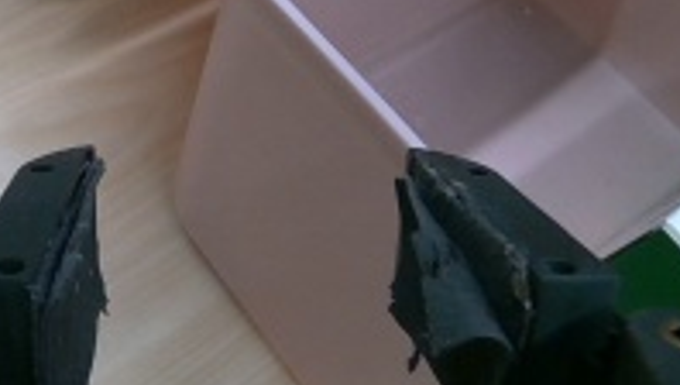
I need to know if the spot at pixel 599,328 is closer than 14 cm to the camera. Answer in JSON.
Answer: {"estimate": true}
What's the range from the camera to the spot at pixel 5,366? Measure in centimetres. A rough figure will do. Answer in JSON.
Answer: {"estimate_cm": 7}
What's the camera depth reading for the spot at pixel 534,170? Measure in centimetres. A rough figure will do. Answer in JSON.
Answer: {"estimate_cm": 31}
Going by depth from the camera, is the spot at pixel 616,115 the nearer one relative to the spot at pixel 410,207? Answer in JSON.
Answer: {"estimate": false}
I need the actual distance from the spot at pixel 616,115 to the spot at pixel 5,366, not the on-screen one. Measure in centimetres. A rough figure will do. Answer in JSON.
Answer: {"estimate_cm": 31}
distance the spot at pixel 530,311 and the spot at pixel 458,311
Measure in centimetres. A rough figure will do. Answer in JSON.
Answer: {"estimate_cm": 1}
